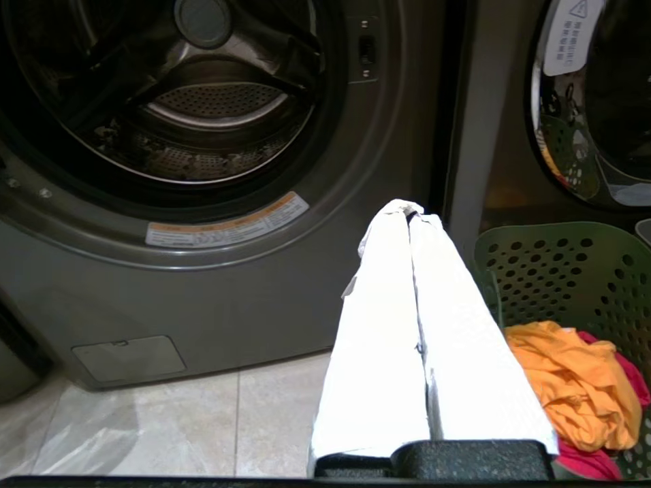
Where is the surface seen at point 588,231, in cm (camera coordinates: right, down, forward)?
(42.7, -2.1, 68.2)

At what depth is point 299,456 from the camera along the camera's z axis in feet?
2.46

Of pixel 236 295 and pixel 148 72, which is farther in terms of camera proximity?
pixel 148 72

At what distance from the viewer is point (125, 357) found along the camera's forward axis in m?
0.80

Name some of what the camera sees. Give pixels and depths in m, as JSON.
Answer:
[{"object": "pale floor tiles", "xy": [155, 427], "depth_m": 0.816}]

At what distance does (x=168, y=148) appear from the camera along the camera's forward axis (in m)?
1.04

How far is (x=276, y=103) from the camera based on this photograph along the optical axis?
3.539 feet

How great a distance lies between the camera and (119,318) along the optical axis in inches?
29.26

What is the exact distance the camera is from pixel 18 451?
80.6cm

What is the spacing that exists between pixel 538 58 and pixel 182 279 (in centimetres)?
58.8

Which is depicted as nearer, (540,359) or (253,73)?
(540,359)

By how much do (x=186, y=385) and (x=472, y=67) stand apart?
748mm

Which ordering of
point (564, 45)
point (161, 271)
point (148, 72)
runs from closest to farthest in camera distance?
point (564, 45) → point (161, 271) → point (148, 72)

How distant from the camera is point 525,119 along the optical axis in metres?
0.59

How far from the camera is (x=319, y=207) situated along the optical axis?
68.6 centimetres

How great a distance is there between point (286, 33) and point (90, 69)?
1.379 ft

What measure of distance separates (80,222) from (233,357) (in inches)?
13.99

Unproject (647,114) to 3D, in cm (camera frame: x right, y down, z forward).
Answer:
(46.4, -18.8, 59.7)
